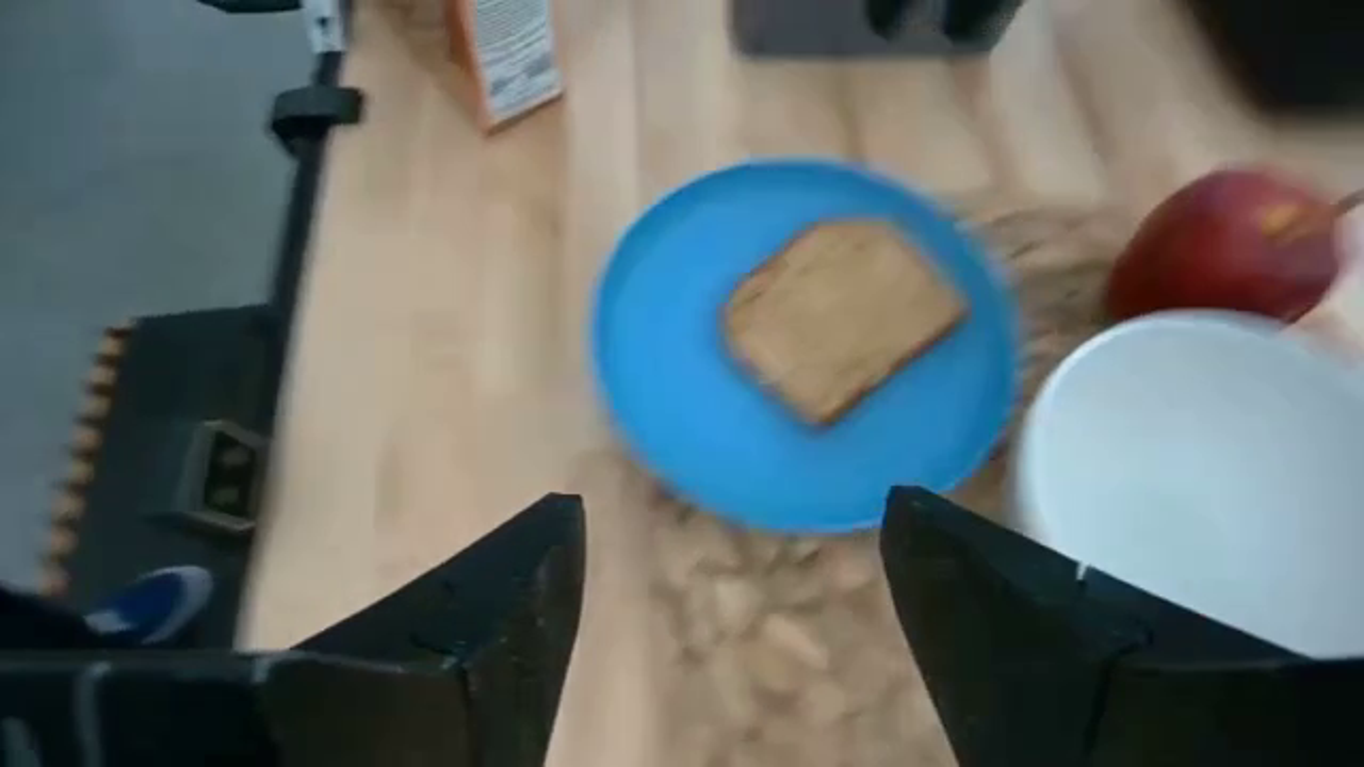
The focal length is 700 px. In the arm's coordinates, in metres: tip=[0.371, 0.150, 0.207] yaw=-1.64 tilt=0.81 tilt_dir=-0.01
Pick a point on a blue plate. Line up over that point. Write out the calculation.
Blue plate: pixel (783, 476)
Going straight down, the gripper lands at: (728, 640)
Offset right in the image ≈ 0.026 m
Offset up in the image ≈ 0.070 m
Image right, in the arm's axes = (cos(yaw), sin(yaw)) = (cos(-1.64), sin(-1.64)) = (-0.069, -0.998)
Image up, in the arm's axes = (-sin(yaw), cos(yaw)) = (0.998, -0.069)
Move = offset right * image right + offset up * image up = 0.026 * (-0.069, -0.998) + 0.070 * (0.998, -0.069) = (0.068, -0.031) m
New position = tip + move = (0.371, 0.150) + (0.068, -0.031) = (0.439, 0.119) m
Length of the move = sqrt(0.068^2 + (-0.031)^2) = 0.075 m
Lined up already (within 0.02 m)? 0.075 >= 0.02, so no
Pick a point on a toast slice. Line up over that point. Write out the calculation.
Toast slice: pixel (845, 305)
Going straight down, the gripper lands at: (728, 640)
Offset right in the image ≈ 0.061 m
Offset up in the image ≈ 0.153 m
Image right, in the arm's axes = (cos(yaw), sin(yaw)) = (cos(-1.64), sin(-1.64)) = (-0.069, -0.998)
Image up, in the arm's axes = (-sin(yaw), cos(yaw)) = (0.998, -0.069)
Move = offset right * image right + offset up * image up = 0.061 * (-0.069, -0.998) + 0.153 * (0.998, -0.069) = (0.148, -0.071) m
New position = tip + move = (0.371, 0.150) + (0.148, -0.071) = (0.519, 0.079) m
Length of the move = sqrt(0.148^2 + (-0.071)^2) = 0.164 m
Lined up already (within 0.02 m)? 0.164 >= 0.02, so no
